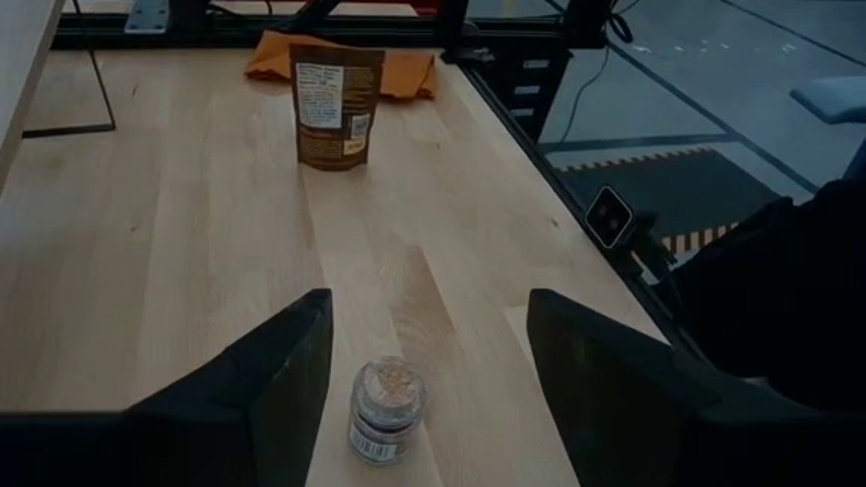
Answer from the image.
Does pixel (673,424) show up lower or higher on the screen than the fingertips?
lower
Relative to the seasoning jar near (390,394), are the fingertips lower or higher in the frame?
higher
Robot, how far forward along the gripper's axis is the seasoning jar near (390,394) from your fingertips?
0.112 metres
